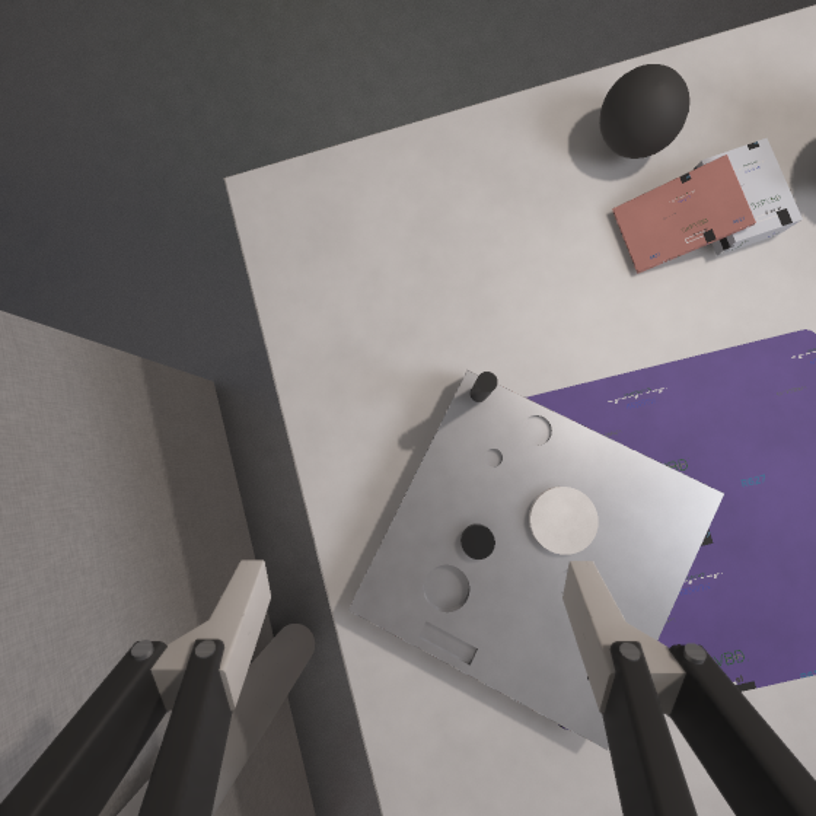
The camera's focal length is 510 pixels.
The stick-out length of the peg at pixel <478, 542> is 0.8 cm.
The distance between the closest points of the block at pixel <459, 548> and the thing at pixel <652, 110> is 21.9 cm.
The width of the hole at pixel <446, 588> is 3.5 cm.
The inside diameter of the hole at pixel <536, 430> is 2.4 cm.
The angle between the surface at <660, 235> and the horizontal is 22°.
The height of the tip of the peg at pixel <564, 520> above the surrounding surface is 0.7 cm.
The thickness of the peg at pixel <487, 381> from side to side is 1.4 cm.
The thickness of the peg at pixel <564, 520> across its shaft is 5.0 cm.
